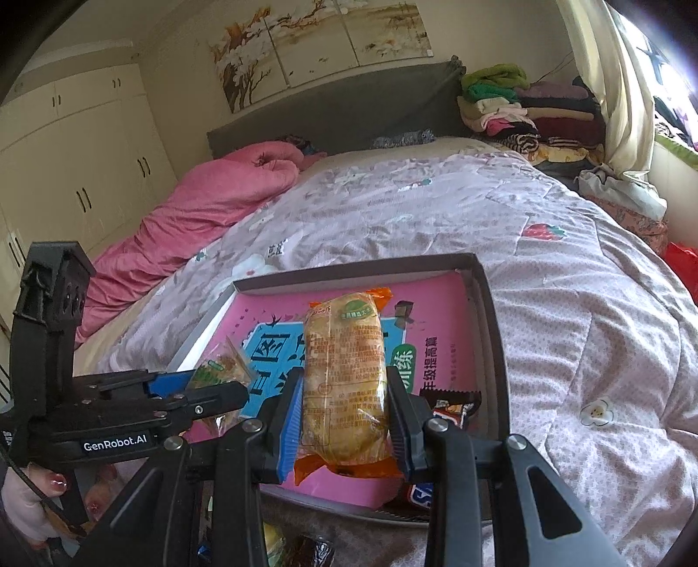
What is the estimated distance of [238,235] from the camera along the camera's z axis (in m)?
0.639

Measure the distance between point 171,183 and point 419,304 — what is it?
3.081 m

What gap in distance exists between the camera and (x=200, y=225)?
676mm

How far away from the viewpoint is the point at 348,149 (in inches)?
67.62

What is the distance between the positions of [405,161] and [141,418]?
0.917 meters

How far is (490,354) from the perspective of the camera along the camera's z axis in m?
0.166

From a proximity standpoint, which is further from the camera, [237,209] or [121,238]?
[121,238]

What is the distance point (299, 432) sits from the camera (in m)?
0.099

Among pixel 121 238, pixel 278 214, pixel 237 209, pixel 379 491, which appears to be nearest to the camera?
pixel 379 491

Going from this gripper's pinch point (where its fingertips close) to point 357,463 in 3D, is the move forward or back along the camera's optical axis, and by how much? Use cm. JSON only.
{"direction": "back", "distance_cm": 3.9}

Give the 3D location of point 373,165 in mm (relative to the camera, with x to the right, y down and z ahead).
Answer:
(93, -476, 822)

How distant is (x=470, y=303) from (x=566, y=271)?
0.132 m

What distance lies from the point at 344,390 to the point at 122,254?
0.793 meters

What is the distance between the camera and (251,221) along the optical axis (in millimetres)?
711

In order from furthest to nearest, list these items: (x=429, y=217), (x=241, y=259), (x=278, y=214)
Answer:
(x=278, y=214) → (x=241, y=259) → (x=429, y=217)

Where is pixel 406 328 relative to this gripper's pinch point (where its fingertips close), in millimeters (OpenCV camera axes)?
(51, -16, 97)

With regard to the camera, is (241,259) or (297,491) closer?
(297,491)

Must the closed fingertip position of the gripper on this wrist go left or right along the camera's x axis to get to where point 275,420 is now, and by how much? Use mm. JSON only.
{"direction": "left", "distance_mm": 25}

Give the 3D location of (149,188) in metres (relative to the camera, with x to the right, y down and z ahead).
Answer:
(-1.967, -1.169, 1.958)

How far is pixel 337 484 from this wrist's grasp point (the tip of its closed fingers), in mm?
76

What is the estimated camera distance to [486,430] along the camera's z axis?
0.132 meters

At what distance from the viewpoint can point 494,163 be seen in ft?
2.078

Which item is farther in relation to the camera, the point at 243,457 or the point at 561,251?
the point at 561,251

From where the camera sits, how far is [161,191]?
210.6 centimetres

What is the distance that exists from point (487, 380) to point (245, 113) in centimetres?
259.1

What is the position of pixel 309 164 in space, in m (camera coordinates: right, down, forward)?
(-0.231, -0.909, 1.548)

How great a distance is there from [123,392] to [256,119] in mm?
2354
